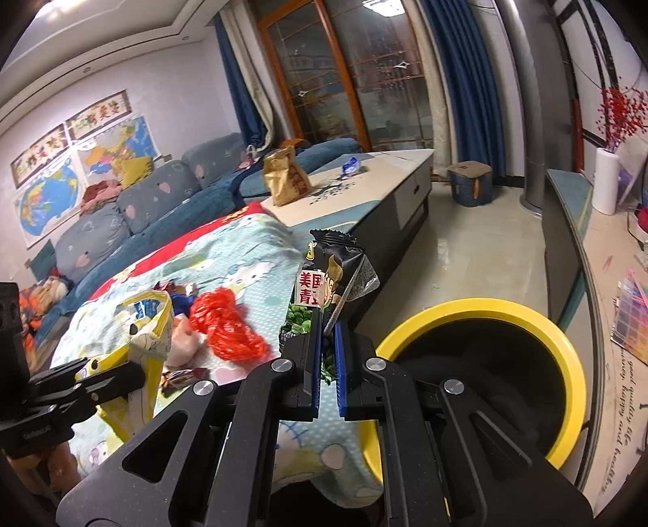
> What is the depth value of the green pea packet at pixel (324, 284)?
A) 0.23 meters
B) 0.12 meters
B
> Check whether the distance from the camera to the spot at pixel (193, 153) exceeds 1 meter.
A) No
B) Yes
B
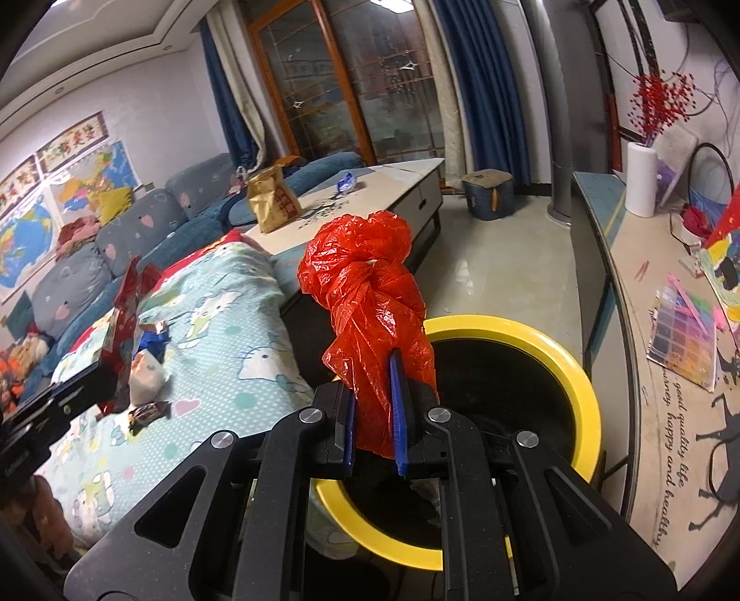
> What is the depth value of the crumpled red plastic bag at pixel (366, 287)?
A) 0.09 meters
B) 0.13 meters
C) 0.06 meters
B
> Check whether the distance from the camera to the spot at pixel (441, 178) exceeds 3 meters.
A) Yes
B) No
B
